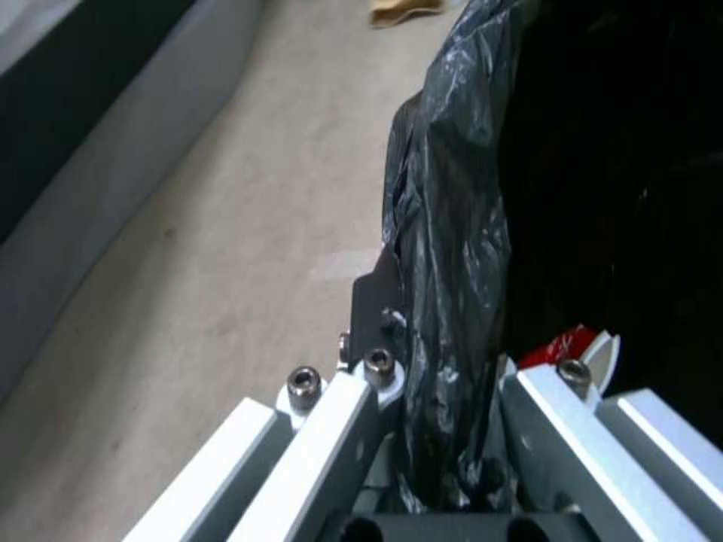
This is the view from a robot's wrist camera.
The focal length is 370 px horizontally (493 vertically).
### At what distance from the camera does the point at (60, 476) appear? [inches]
19.1in

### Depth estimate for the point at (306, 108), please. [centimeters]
86.2cm

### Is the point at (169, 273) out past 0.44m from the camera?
Yes

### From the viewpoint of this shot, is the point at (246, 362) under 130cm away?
Yes

